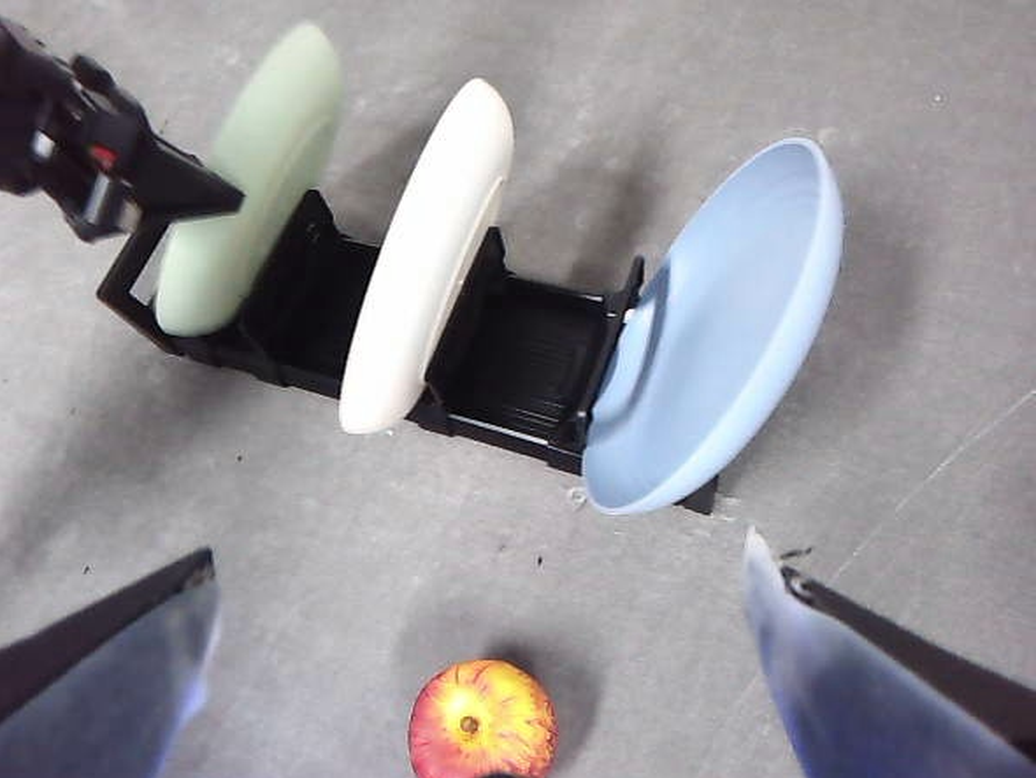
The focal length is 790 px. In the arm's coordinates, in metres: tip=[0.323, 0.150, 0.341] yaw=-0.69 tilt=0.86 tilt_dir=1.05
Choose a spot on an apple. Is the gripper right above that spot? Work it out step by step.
Apple: pixel (483, 719)
Going straight down, the gripper lands at: (597, 744)
Gap right in the image ≈ -0.050 m
Gap up in the image ≈ 0.007 m
Image right, in the arm's axes = (cos(yaw), sin(yaw)) = (cos(-0.69), sin(-0.69)) = (0.771, -0.637)
Image up, in the arm's axes = (-sin(yaw), cos(yaw)) = (0.637, 0.771)
Move = gap right * image right + gap up * image up = -0.050 * (0.771, -0.637) + 0.007 * (0.637, 0.771) = (-0.034, 0.037) m
Target = tip + move = (0.323, 0.150) + (-0.034, 0.037) = (0.289, 0.187) m
Length of the move = sqrt((-0.034)^2 + 0.037^2) = 0.050 m
Lined up (within 0.02 m)? 0.050 >= 0.02, so no
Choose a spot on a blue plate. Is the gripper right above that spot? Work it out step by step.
Blue plate: pixel (722, 329)
Going straight down, the gripper lands at: (597, 744)
Gap right in the image ≈ 0.075 m
Gap up in the image ≈ 0.172 m
Image right, in the arm's axes = (cos(yaw), sin(yaw)) = (cos(-0.69), sin(-0.69)) = (0.771, -0.637)
Image up, in the arm's axes = (-sin(yaw), cos(yaw)) = (0.637, 0.771)
Move = gap right * image right + gap up * image up = 0.075 * (0.771, -0.637) + 0.172 * (0.637, 0.771) = (0.167, 0.085) m
Target = tip + move = (0.323, 0.150) + (0.167, 0.085) = (0.490, 0.235) m
Length of the move = sqrt(0.167^2 + 0.085^2) = 0.187 m
Lined up (within 0.02 m)? 0.187 >= 0.02, so no
